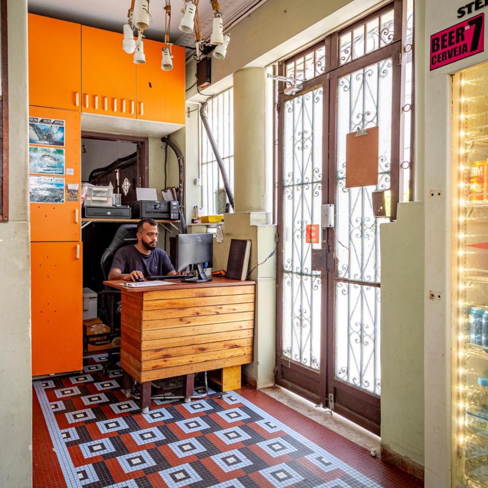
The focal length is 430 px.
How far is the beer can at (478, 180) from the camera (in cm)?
189.9
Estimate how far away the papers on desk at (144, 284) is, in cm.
347.7
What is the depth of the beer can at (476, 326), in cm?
190.4
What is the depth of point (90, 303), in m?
5.25
